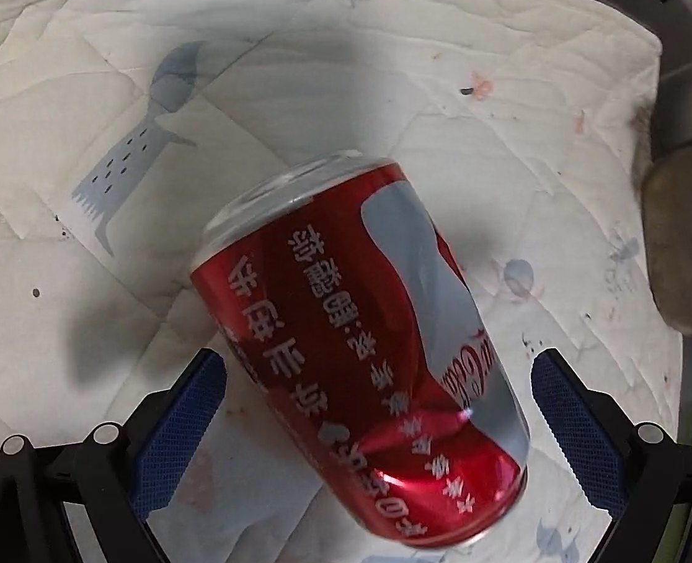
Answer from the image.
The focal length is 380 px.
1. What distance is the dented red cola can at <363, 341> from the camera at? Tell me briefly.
Approximately 0.078 m.
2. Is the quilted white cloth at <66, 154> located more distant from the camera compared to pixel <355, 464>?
yes
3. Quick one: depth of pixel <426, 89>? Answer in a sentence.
Pixel <426, 89> sits about 0.166 m away.
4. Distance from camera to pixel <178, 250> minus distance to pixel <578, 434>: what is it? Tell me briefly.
0.045 m more distance.
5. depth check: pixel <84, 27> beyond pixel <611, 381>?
no
